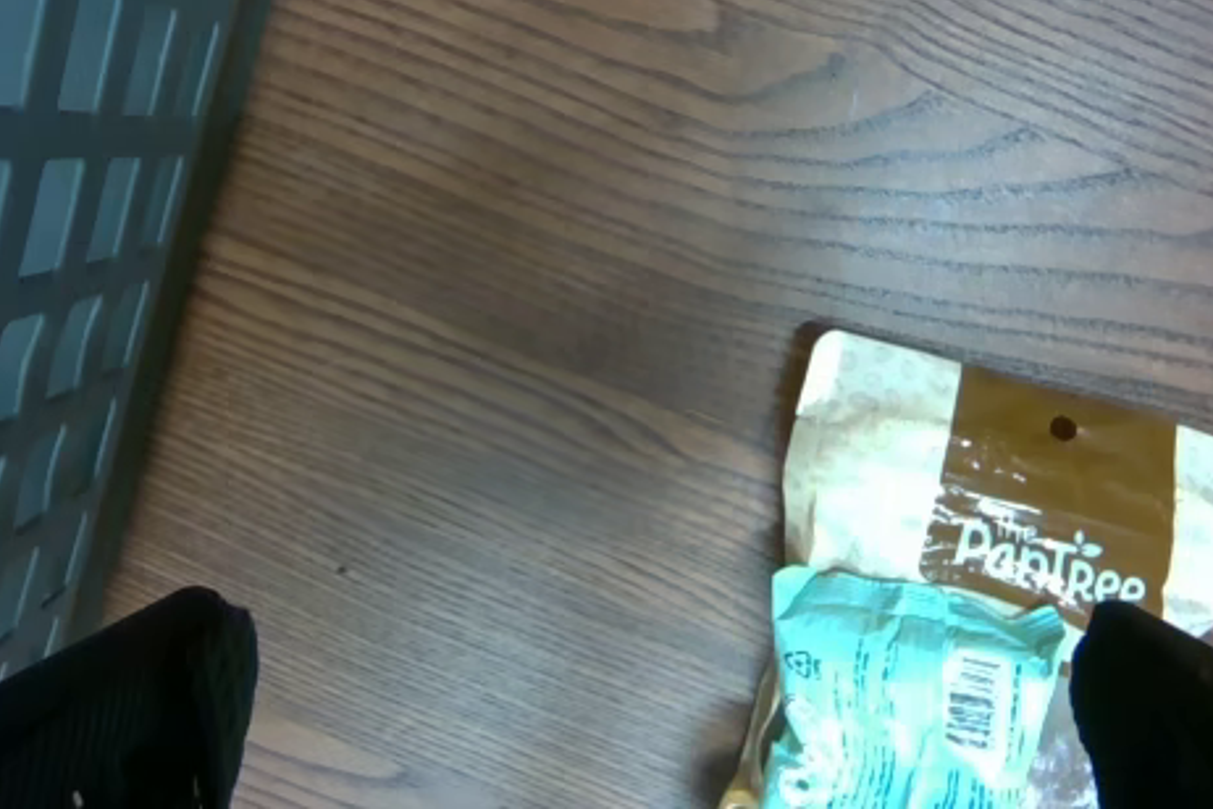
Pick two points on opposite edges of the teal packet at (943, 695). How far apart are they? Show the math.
True size ≈ 7.3 cm
Edges: (783, 687), (1048, 701)
Size in the image = sqrt((1048 - 783)^2 + (701 - 687)^2) = 265 px
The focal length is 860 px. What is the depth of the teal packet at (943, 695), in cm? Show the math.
Distance = focal length * true size / size in the image = 860 * 7.3 / 265 = 23.7 cm
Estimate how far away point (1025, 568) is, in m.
0.238
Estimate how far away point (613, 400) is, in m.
0.278
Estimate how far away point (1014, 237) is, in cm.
26.1
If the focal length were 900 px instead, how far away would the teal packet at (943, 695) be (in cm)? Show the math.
Distance = focal length * true size / size in the image = 900 * 7.3 / 265 = 24.8 cm
